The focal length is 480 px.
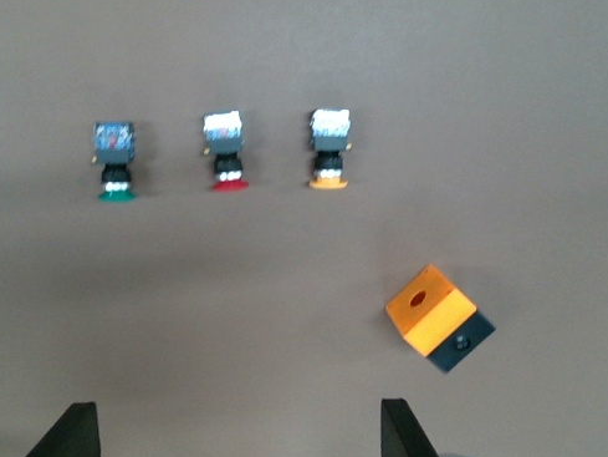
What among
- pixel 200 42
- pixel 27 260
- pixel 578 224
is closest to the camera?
pixel 200 42

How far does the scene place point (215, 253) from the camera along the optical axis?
20.57 inches

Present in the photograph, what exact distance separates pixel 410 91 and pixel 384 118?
0.121 ft

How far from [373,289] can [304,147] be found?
0.178 m

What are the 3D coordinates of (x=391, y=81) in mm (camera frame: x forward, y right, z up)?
(492, 87, 148)

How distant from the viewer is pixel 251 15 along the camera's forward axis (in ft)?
1.520

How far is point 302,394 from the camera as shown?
0.578 metres

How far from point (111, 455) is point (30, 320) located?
0.198m

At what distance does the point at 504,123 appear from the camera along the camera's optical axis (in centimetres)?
51.4

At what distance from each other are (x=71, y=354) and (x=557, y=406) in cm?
59.3

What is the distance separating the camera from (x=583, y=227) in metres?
0.552

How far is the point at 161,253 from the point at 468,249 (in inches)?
13.37

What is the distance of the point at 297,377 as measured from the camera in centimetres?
57.1

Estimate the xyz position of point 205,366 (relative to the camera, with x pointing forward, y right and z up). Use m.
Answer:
(0.557, -0.116, -0.162)

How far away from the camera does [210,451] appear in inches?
23.14

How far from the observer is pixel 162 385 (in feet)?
1.831

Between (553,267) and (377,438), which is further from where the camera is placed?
(377,438)

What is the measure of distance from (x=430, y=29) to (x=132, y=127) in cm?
31.0

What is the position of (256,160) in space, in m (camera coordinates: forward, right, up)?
(0.501, -0.050, 0.071)

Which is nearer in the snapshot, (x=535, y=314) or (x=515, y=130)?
(x=515, y=130)

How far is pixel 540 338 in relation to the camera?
0.585 m

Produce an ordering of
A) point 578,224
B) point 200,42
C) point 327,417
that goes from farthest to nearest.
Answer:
point 327,417, point 578,224, point 200,42

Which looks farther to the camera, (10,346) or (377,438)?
(377,438)
